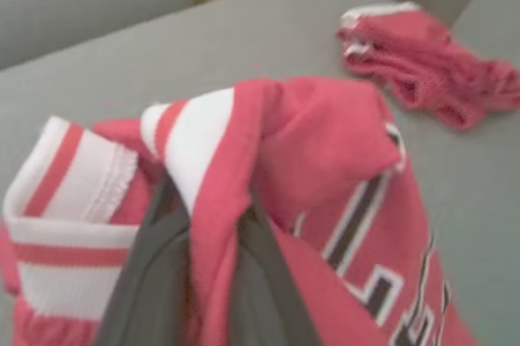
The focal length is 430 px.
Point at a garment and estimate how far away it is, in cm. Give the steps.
Position in the image: (400, 47)
Edges: (344, 14), (497, 111)
Apparent size = sqrt((497 - 344)^2 + (111 - 14)^2) = 181 px
Physical size: about 17.0 cm
Depth = focal length * physical size / apparent size = 430 * 17.0 / 181 = 40.4 cm
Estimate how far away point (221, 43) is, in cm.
43.0
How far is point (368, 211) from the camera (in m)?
0.113
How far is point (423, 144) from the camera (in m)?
0.374
